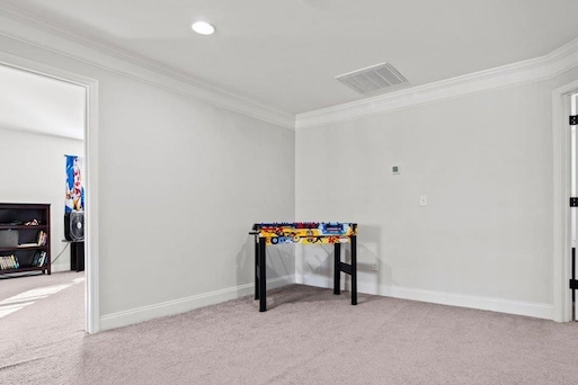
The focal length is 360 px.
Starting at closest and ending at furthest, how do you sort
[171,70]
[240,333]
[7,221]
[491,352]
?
[491,352]
[240,333]
[171,70]
[7,221]

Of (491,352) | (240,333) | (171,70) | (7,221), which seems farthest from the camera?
(7,221)

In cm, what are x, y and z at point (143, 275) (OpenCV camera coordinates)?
(-131, 76, 333)

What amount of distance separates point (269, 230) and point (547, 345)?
2.51 m

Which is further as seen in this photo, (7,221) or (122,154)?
(7,221)

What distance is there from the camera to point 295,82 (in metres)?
3.86

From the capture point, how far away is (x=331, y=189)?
15.4ft

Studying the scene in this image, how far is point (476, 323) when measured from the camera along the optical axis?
2.94m

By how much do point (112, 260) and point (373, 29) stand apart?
2839mm

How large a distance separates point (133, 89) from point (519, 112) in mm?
3590

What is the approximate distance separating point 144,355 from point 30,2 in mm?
2467

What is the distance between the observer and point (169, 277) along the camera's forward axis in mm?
3515

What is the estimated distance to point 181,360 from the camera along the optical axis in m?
2.36

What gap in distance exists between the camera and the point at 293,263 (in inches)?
197

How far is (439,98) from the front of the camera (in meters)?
3.79

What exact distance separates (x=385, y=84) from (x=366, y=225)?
165 cm

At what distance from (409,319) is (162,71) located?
129 inches

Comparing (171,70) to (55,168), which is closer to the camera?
(171,70)

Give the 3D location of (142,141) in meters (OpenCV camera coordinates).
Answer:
(-1.33, -0.46, 3.41)

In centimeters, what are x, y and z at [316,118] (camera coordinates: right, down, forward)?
(38, -100, 488)

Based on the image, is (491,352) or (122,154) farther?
(122,154)

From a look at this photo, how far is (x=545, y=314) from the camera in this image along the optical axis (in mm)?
3017

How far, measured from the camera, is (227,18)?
2650mm
